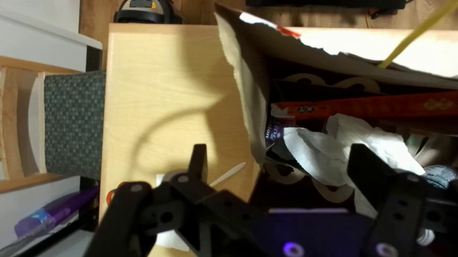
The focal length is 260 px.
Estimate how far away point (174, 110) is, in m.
0.570
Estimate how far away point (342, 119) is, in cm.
29.4
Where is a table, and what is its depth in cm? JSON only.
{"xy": [142, 71], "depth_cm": 57.9}
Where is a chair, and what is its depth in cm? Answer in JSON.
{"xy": [73, 124], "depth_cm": 96.2}
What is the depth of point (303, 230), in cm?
8.7
